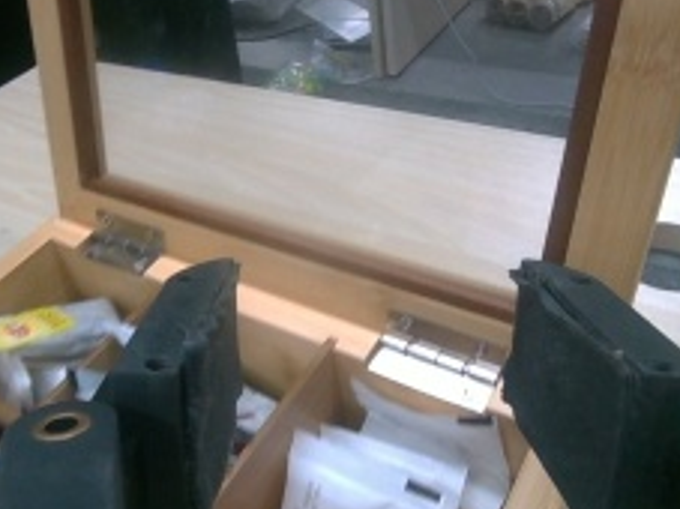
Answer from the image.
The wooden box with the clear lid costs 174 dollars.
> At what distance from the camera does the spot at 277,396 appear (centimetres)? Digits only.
23.9
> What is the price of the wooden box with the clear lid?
The wooden box costs 174 dollars.
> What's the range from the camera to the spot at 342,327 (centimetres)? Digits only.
21.2
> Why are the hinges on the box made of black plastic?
The hinges aren't black plastic; they are silver-coloured and look like metal.
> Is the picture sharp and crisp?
No, it's rather soft and blurry, with little fine detail.
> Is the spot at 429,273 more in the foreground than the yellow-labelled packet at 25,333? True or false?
True.
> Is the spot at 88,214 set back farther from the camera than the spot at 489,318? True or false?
True.
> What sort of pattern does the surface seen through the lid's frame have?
Pale wood grain
